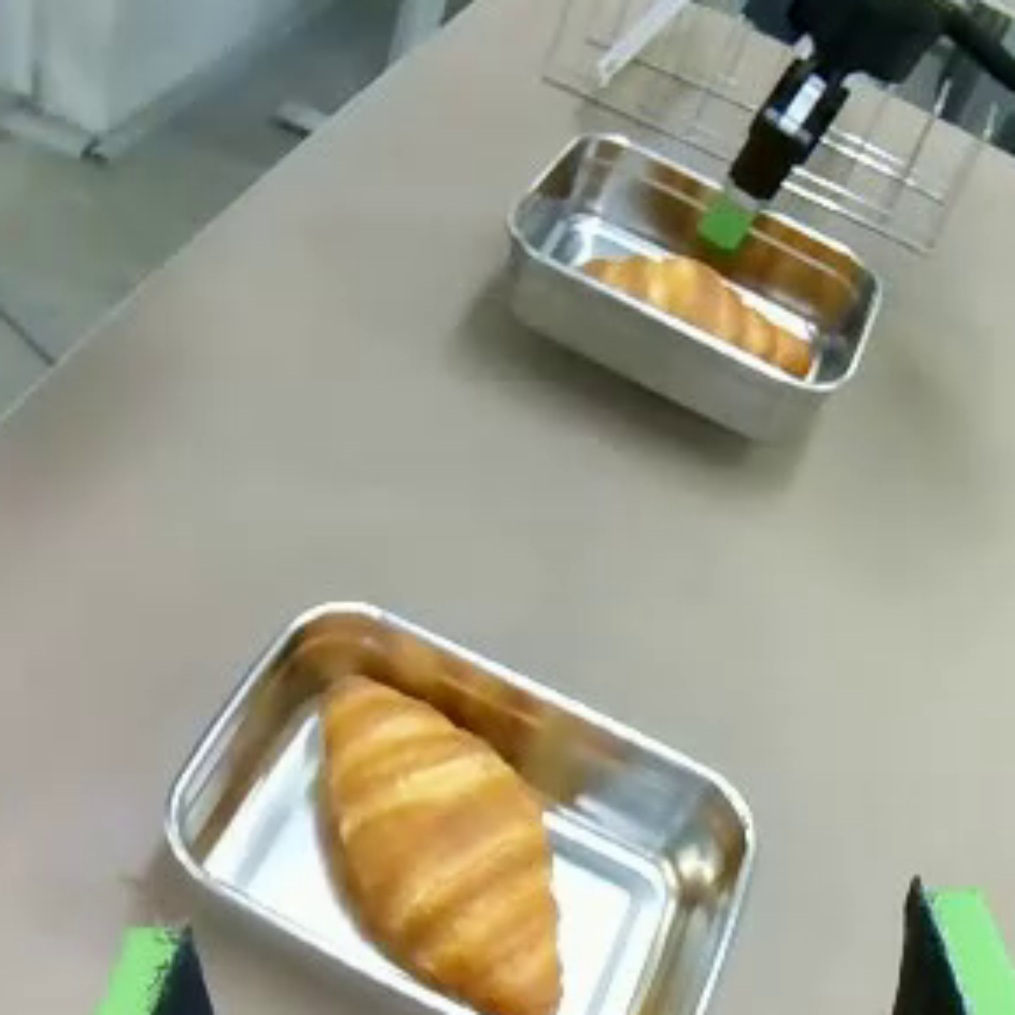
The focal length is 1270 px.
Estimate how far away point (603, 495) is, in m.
0.609
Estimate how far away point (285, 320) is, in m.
0.629
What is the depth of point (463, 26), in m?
0.885
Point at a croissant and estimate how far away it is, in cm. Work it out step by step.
Location: (439, 845)
Edges: (337, 866), (549, 841)
Size in the image = √((549 − 337)² + (866 − 841)²) = 213 px
Real size ≈ 7.4 cm
Distance from the camera = focal length × real size / size in the image = 1270 × 7.4 / 213 = 44.1 cm
